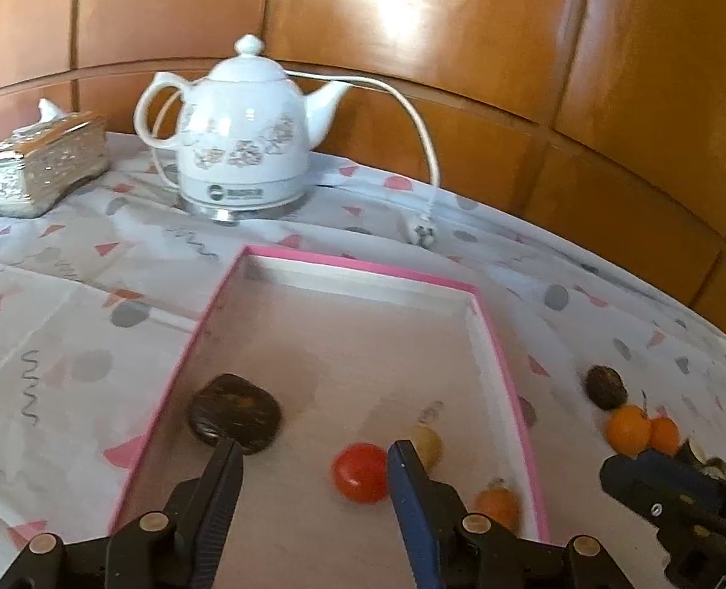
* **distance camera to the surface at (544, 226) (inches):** 20.1
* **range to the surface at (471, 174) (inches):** 19.6
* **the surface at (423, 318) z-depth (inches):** 11.8
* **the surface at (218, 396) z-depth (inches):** 6.8
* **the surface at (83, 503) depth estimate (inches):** 5.1
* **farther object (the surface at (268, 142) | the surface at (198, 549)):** surface at (268, 142)
